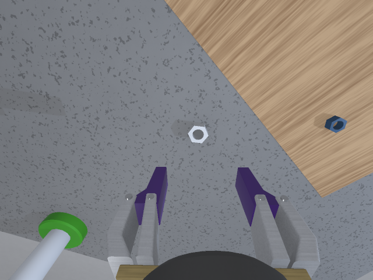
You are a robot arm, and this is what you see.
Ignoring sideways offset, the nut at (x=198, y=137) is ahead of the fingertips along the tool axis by 9.9 cm.
